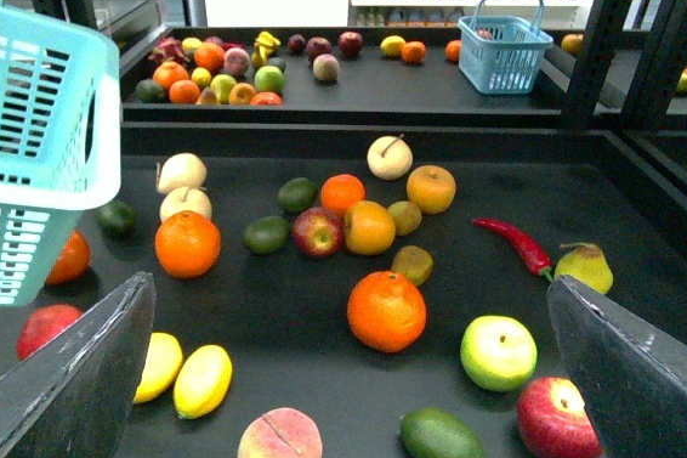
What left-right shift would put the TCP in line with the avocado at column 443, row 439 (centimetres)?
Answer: right by 12.1 centimetres
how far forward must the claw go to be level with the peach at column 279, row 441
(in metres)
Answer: 0.188 metres
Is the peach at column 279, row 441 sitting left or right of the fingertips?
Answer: left
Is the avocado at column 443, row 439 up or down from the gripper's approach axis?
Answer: down
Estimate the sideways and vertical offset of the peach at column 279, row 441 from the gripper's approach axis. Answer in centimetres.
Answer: left by 3.5 centimetres, down by 35.8 centimetres
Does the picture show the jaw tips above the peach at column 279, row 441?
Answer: yes
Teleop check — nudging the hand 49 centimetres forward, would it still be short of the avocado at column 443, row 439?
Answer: no
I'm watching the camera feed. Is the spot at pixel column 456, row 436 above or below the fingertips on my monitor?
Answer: below
